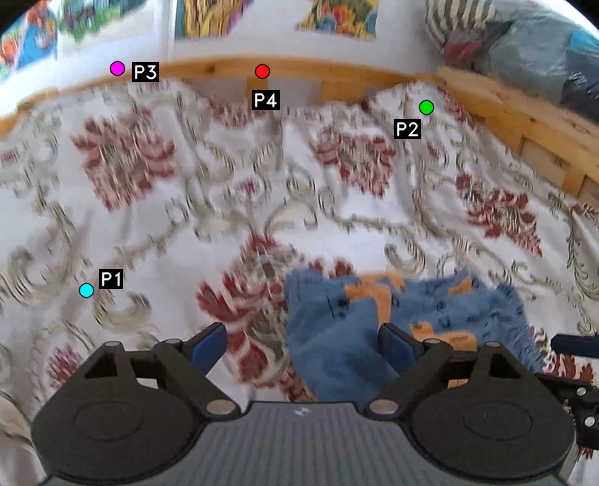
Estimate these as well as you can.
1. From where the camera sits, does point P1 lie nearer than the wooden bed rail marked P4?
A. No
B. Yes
B
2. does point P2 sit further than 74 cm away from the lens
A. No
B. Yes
A
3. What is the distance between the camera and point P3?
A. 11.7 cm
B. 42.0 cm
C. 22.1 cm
B
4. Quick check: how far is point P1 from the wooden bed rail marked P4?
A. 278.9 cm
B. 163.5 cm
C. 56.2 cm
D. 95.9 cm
C
